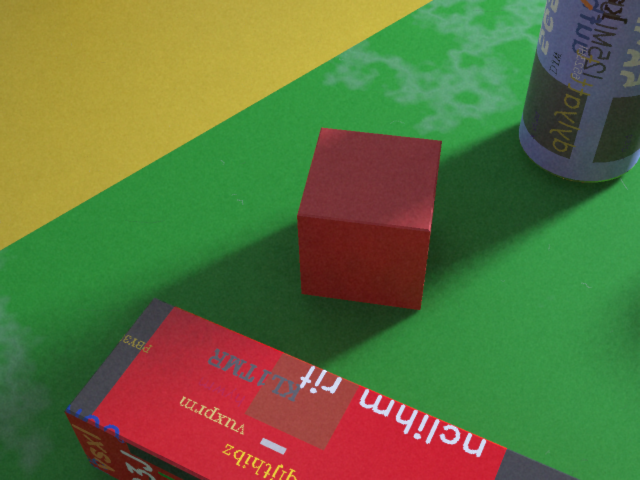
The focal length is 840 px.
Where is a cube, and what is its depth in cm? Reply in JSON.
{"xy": [368, 217], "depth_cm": 28.9}
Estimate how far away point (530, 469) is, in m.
0.236
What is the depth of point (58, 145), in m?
1.489
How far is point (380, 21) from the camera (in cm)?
171.6
